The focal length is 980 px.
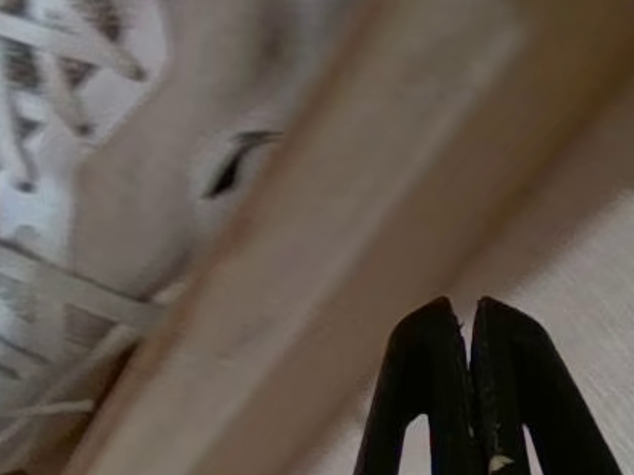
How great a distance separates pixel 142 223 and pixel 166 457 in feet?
0.217

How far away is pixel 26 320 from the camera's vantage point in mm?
257

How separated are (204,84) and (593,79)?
0.082 meters

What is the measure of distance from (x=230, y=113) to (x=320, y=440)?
11.7cm

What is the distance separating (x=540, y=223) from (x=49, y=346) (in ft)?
0.435

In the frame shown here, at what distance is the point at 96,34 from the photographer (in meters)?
0.224

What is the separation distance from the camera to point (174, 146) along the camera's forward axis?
0.228 metres

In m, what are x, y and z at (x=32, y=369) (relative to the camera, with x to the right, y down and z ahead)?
(-0.077, 0.036, 0.270)

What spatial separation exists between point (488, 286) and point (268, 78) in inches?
3.10

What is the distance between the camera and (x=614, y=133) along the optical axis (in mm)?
220

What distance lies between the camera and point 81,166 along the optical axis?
0.236 meters

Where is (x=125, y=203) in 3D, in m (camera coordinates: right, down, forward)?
(-0.045, -0.007, 0.238)

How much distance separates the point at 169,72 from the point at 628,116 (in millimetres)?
101

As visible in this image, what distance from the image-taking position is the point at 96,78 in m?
0.228

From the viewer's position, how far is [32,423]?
29.0cm

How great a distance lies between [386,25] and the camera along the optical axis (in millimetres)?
117

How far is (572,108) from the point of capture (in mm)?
209

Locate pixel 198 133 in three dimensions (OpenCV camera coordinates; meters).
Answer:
(-0.026, -0.022, 0.224)
